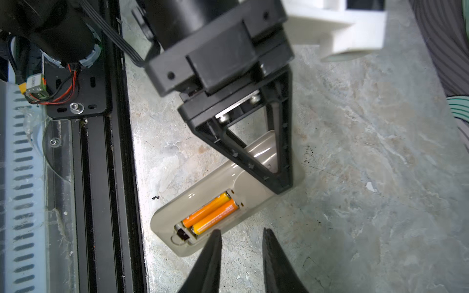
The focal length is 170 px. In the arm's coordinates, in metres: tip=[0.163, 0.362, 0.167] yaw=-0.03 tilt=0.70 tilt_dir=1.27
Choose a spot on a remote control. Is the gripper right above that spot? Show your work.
Remote control: at (165, 223)
Spot straight below the gripper: (228, 221)
Offset right in the image ≈ -0.050 m
Offset up in the image ≈ -0.001 m
Image right, in the arm's axes = (cos(yaw), sin(yaw)) = (cos(-0.03), sin(-0.03)) = (1.000, -0.030)
Image up, in the arm's axes = (-sin(yaw), cos(yaw)) = (0.030, 1.000)
Move = offset right * image right + offset up * image up = -0.050 * (1.000, -0.030) + (-0.001) * (0.030, 1.000) = (-0.050, 0.001) m
Target = tip + move = (0.163, 0.362) + (-0.050, 0.001) = (0.113, 0.363) m
Length of the move = sqrt((-0.050)^2 + 0.001^2) = 0.050 m
Lined up (within 0.02 m)? 0.050 >= 0.02, so no
